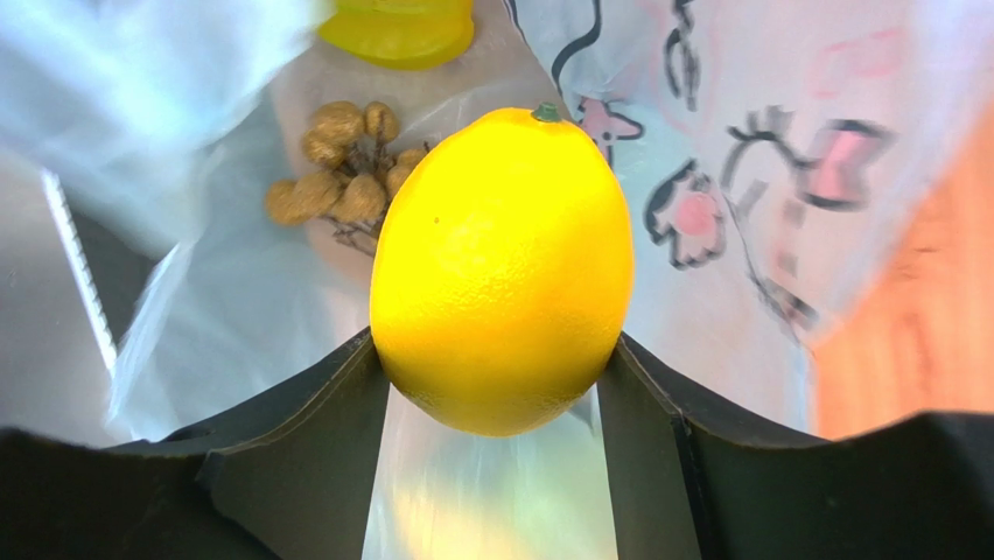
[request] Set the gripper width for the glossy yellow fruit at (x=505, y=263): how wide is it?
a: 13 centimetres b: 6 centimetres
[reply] b
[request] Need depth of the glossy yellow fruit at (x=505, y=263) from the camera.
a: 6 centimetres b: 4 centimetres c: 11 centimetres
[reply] c
